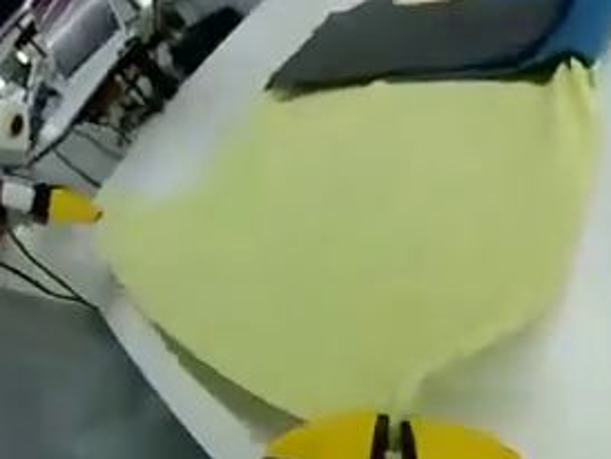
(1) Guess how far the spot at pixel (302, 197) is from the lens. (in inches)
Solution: approx. 13 inches
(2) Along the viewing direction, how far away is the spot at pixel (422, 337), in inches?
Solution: approx. 8 inches
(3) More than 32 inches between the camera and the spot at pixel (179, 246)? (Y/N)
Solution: N
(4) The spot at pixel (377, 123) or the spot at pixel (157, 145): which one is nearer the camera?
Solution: the spot at pixel (377, 123)
